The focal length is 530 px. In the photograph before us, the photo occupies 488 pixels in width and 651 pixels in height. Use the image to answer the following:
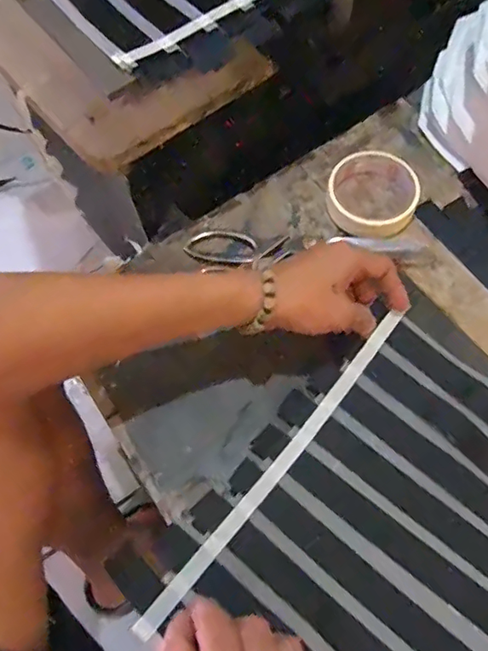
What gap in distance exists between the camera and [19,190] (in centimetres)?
108.1

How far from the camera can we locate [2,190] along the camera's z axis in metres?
1.072

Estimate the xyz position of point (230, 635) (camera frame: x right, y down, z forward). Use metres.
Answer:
(-0.007, 0.167, 0.284)

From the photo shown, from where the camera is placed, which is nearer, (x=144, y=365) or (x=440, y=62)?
(x=144, y=365)

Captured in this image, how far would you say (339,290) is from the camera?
39.5 centimetres

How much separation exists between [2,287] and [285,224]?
0.293 m

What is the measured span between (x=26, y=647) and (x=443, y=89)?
0.645 meters

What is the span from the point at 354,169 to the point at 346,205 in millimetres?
38

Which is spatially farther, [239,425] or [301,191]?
[301,191]

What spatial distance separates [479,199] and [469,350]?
0.169m

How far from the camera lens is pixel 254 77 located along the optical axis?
23.07 inches

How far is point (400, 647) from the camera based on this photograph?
1.198 feet

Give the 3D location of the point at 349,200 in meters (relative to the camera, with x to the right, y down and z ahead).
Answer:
(0.109, -0.129, 0.542)

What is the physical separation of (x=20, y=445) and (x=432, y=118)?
0.505 m

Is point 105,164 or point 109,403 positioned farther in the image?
point 105,164

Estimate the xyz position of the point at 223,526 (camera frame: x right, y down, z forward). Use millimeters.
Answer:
(-15, 144, 377)

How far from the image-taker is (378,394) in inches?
17.47

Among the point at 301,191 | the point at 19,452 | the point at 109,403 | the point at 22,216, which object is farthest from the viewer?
the point at 22,216

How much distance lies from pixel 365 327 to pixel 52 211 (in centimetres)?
88.4

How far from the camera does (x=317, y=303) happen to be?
38.9 cm

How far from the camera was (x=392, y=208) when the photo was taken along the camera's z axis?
1.763 feet

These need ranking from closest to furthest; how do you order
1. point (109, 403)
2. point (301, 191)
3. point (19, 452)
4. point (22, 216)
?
1. point (19, 452)
2. point (109, 403)
3. point (301, 191)
4. point (22, 216)

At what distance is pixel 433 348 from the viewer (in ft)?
1.516
